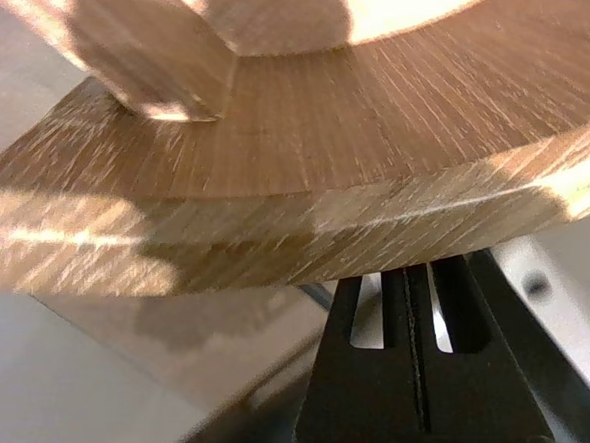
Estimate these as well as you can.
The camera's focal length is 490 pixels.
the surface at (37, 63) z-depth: 27 inches
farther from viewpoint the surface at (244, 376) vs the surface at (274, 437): the surface at (244, 376)
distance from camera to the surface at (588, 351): 8 inches
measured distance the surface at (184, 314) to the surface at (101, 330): 6 inches
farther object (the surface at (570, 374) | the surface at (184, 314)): the surface at (184, 314)
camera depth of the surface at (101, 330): 37 inches
